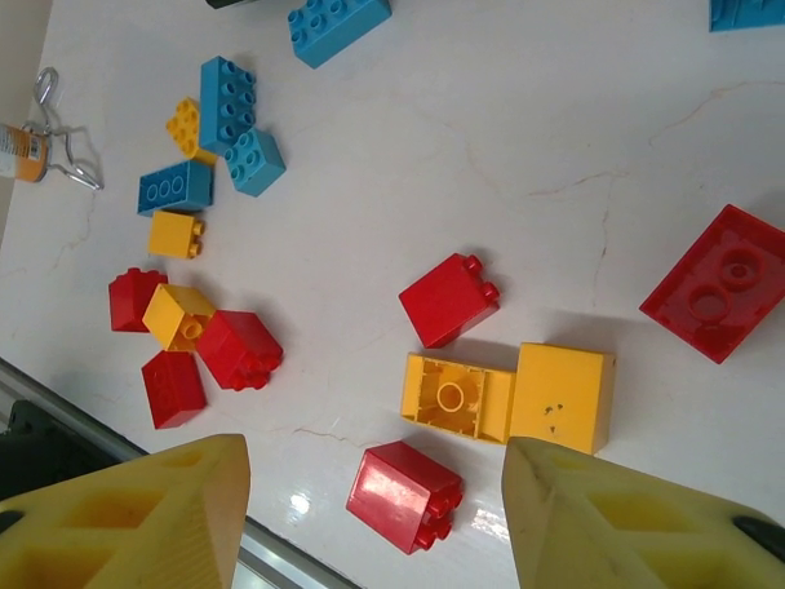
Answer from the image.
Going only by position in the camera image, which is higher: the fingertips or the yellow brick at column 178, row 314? the yellow brick at column 178, row 314
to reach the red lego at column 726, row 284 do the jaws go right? yes
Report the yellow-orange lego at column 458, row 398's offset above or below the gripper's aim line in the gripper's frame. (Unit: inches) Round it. 3 inches down
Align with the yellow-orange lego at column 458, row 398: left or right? right
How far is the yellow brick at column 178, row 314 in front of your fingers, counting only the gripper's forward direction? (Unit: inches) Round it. approximately 9 inches
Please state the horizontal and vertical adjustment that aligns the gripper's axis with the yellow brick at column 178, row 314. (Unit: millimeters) 130 millimeters left; 100 millimeters down
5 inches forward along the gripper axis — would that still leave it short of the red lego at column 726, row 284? no
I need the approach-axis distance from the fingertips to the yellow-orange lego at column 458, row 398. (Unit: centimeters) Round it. approximately 12 centimeters
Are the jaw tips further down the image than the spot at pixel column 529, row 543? no
